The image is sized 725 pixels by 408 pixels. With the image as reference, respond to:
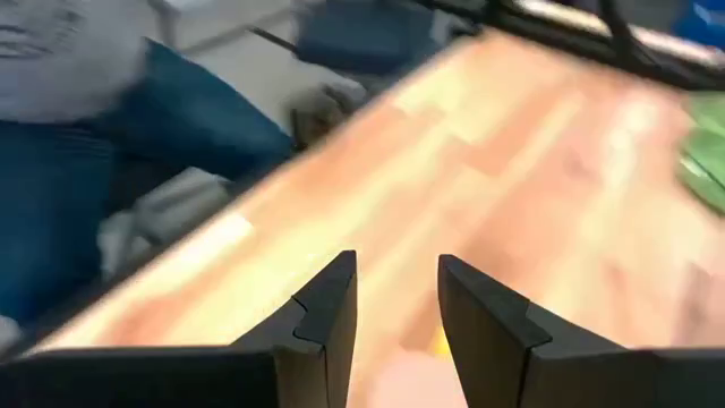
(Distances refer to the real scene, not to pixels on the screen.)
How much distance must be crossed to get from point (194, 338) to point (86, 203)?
0.587 metres

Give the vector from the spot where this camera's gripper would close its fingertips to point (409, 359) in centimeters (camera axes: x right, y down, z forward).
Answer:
(2.1, 8.9, 14.3)

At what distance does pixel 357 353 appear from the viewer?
0.831 ft

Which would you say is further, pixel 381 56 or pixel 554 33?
pixel 381 56

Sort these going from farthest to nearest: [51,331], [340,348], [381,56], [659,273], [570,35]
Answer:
[381,56] > [570,35] > [659,273] > [51,331] > [340,348]

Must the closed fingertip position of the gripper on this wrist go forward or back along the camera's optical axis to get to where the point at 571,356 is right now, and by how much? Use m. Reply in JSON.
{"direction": "back", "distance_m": 0.057}

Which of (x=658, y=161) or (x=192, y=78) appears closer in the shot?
(x=658, y=161)

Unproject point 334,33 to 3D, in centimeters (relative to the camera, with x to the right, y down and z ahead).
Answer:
(-10.1, -59.6, 126.5)

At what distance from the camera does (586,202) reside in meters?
0.360

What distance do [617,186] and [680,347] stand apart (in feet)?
0.553

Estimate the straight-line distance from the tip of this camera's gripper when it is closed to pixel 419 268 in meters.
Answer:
0.198

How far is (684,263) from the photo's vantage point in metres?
0.315

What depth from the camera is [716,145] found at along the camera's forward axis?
0.415 meters

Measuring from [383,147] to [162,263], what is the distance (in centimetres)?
23.9

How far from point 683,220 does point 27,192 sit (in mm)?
934

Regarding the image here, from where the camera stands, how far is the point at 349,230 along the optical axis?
0.324 meters

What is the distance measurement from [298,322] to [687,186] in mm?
472

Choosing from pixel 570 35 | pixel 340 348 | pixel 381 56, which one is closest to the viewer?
pixel 340 348

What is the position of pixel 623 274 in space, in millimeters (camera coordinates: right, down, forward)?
(219, 59, 305)

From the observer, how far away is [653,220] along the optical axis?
1.138 feet

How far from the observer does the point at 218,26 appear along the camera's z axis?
7.274 ft

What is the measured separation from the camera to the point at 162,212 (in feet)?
4.138

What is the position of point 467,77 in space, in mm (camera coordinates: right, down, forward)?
(145, -178, 509)

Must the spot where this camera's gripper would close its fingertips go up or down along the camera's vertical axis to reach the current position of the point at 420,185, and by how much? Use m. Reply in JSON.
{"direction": "up", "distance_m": 0.038}

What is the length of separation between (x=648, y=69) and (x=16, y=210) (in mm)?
1022

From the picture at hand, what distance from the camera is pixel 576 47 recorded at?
560mm

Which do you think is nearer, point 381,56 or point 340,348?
point 340,348
